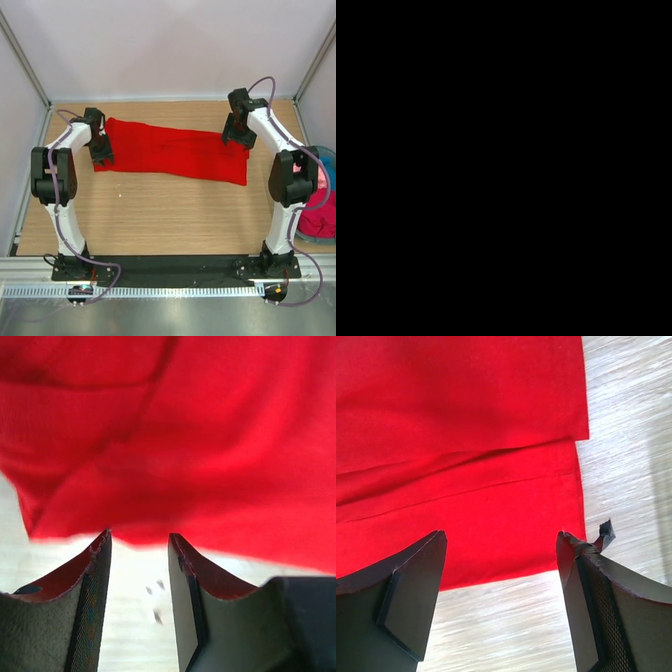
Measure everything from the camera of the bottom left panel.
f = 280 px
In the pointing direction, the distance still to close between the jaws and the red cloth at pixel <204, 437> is 0.035 m.
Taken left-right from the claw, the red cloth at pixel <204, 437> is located 0.033 m right.
